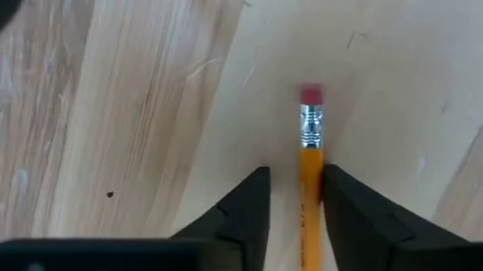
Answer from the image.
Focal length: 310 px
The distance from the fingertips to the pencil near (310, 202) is 0.9 cm.
